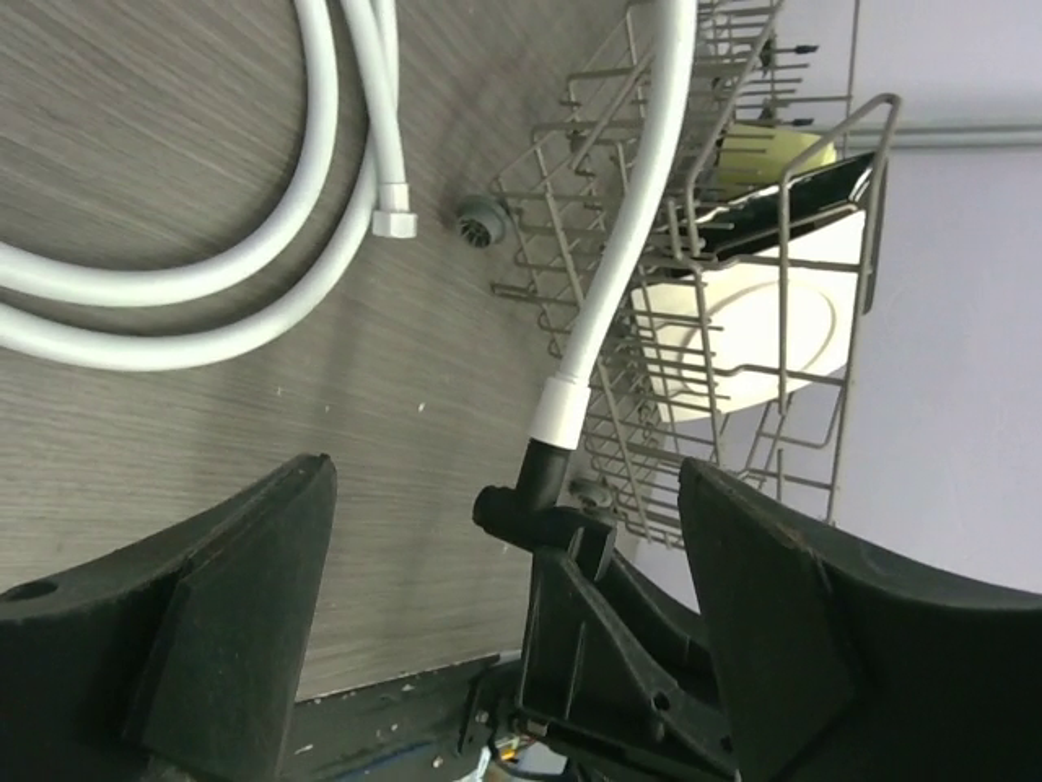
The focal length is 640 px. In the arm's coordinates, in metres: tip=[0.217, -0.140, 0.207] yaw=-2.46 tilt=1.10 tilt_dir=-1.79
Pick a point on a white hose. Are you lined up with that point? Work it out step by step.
White hose: at (62, 342)
Where the gripper would land if it went straight down: (107, 366)
Offset right in the picture ≈ -0.015 m
Offset up in the picture ≈ 0.012 m
Picture right, in the arm's axes = (cos(yaw), sin(yaw)) = (cos(-2.46), sin(-2.46)) = (-0.777, -0.630)
Picture up, in the arm's axes = (-sin(yaw), cos(yaw)) = (0.630, -0.777)
Move = offset right × picture right + offset up × picture up = -0.015 × (-0.777, -0.630) + 0.012 × (0.630, -0.777) = (0.019, 0.000) m
Target = tip + move = (0.217, -0.140) + (0.019, 0.000) = (0.236, -0.140) m
Length of the move = √(0.019² + 0.000²) = 0.019 m
Lined up (within 0.02 m)? 0.019 < 0.02, so yes
